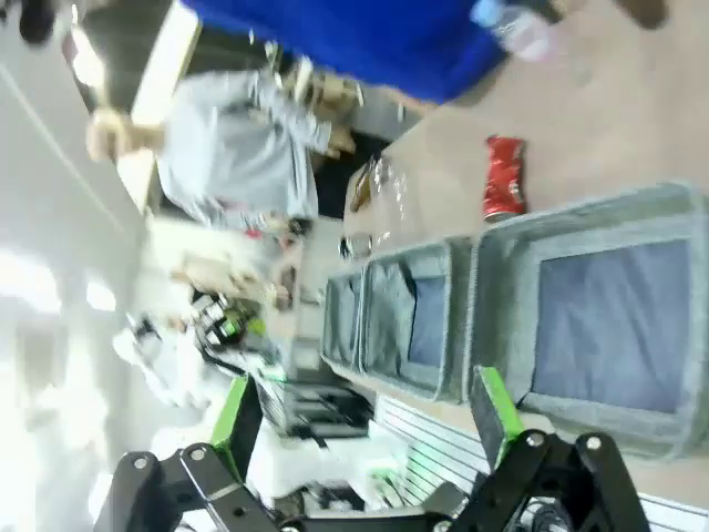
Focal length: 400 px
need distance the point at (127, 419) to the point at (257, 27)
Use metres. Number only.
4.842
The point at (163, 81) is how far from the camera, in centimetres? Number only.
469.4
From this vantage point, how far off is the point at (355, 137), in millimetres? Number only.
1170
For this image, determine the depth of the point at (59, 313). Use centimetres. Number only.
255.0
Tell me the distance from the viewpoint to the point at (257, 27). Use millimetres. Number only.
563
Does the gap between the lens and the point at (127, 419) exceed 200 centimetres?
yep
